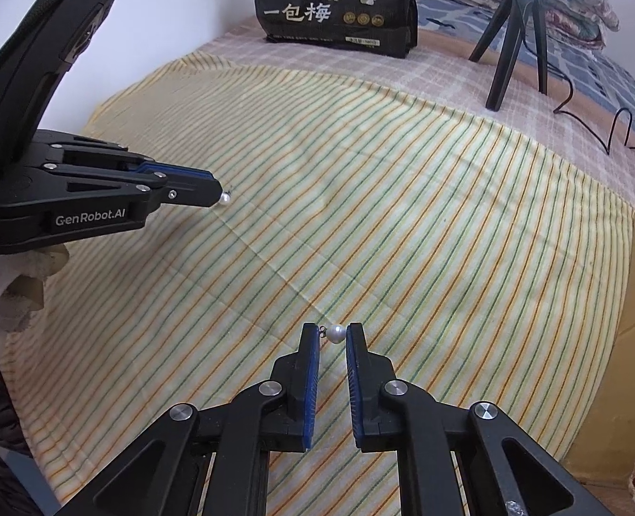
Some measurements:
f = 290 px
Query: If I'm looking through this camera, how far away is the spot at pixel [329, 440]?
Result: 11.8 centimetres
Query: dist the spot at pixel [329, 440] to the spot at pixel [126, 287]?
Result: 16.2 centimetres
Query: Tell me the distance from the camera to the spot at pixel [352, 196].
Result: 18.5 centimetres
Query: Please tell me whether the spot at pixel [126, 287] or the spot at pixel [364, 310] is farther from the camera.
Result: the spot at pixel [126, 287]
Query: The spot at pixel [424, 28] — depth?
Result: 38.3 centimetres
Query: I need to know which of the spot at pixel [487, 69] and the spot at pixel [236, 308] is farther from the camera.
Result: the spot at pixel [487, 69]
